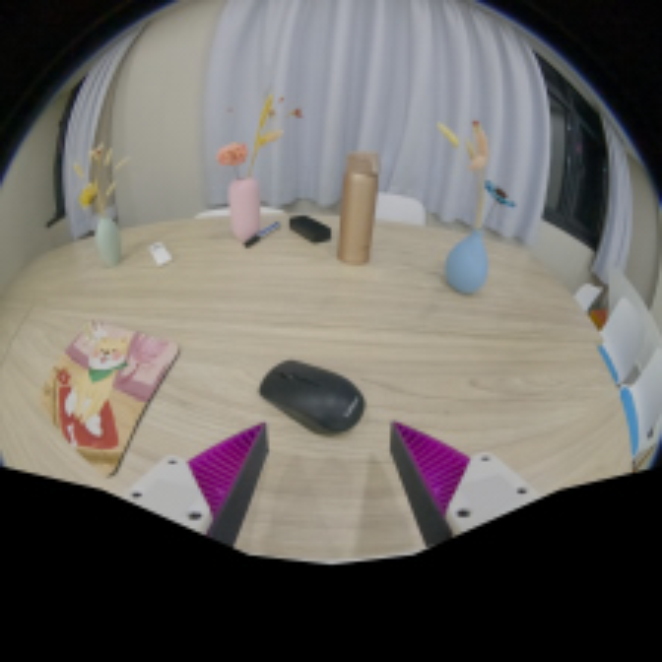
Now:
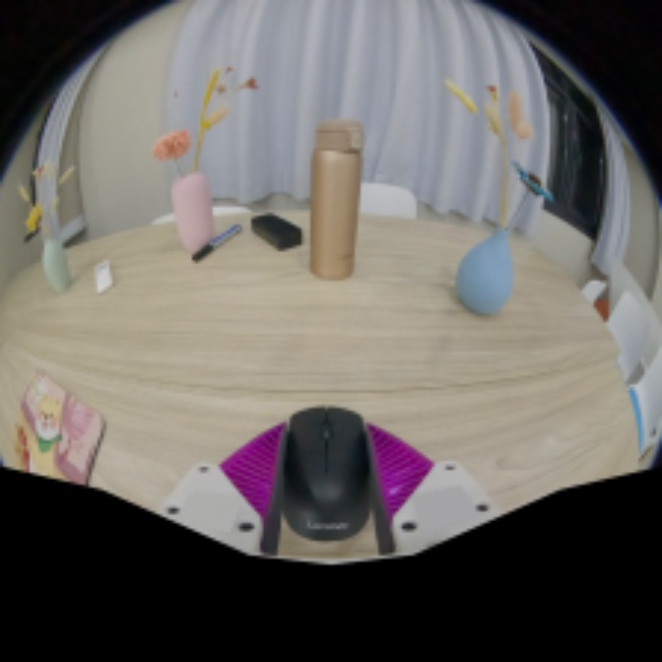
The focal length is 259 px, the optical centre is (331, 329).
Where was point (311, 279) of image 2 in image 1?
[338, 263]
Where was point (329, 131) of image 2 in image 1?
[356, 159]
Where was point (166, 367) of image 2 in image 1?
[236, 311]
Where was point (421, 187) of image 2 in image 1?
[429, 198]
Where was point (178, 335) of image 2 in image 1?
[242, 293]
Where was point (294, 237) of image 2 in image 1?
[324, 234]
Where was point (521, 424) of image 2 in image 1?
[490, 363]
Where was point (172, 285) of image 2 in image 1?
[230, 262]
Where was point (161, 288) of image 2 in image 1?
[220, 263]
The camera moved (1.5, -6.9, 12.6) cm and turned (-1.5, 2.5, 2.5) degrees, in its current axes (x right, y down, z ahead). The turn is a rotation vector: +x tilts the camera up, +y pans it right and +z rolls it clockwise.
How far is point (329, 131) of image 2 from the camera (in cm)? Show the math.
Match in image 1: (356, 159)
Lens distortion: too large to triangulate
Depth ≈ 22.9 cm
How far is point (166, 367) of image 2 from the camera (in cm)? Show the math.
Match in image 1: (236, 311)
Lens distortion: too large to triangulate
Depth ≈ 22.8 cm
